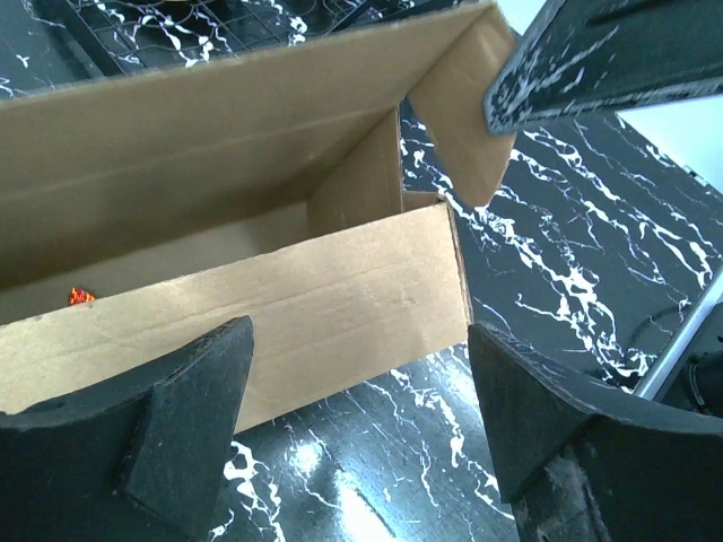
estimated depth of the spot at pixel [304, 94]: 14.0 cm
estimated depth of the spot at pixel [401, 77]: 14.7 cm
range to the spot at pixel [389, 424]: 31.8 cm
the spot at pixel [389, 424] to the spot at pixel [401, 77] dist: 24.4 cm
